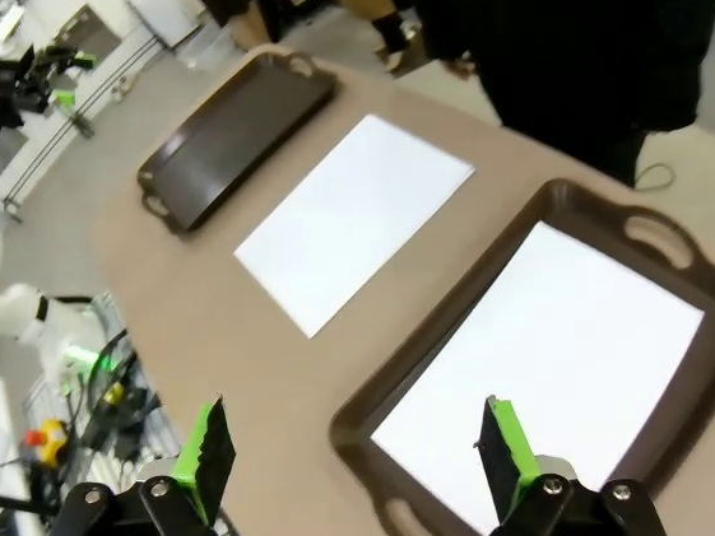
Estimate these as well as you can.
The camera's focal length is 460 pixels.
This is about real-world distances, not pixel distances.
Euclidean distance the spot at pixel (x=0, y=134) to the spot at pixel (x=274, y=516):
4.55 meters
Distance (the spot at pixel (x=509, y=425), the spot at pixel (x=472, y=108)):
1.92 meters
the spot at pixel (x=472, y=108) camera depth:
1.84 meters
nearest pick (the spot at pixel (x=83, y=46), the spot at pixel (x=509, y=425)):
the spot at pixel (x=509, y=425)
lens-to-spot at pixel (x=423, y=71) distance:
2.09 meters
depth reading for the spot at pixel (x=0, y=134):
3.25 meters
